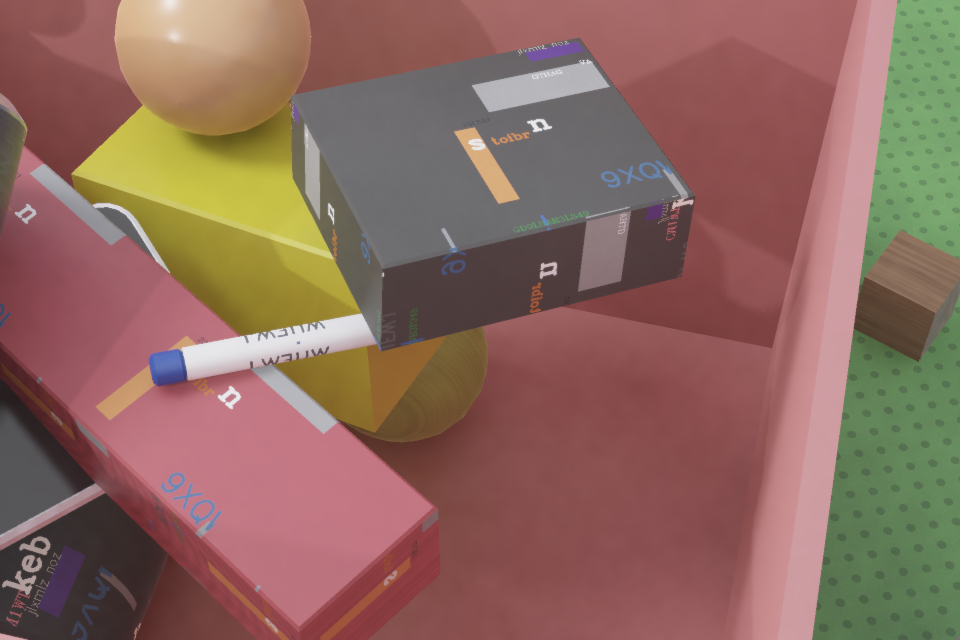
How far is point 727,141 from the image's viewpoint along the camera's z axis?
1.991 ft

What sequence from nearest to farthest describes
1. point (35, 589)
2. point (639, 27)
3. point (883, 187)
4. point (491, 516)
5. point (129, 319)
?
point (129, 319)
point (35, 589)
point (639, 27)
point (491, 516)
point (883, 187)

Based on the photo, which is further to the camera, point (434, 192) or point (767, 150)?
point (767, 150)

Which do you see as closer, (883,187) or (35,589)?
(35,589)

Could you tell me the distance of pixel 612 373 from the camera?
0.67 metres

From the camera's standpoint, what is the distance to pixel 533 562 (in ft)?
2.03

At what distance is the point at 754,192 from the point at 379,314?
0.20 m

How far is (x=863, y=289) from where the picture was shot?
674 millimetres

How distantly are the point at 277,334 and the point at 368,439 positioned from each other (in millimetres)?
179

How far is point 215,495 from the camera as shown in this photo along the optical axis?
455 mm

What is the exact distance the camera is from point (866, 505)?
0.64 m

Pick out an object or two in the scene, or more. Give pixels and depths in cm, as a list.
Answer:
- box [487,191]: 47.0 cm
- cube [908,295]: 66.5 cm

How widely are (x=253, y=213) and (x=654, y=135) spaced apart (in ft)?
0.50

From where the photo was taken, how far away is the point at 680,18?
572mm

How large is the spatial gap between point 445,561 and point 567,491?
0.05 m

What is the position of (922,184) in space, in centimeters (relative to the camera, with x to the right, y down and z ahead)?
(17.6, -5.4, 74.0)

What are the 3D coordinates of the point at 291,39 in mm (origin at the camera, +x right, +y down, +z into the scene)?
(-54, -80, 528)

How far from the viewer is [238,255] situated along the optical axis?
1.748 ft
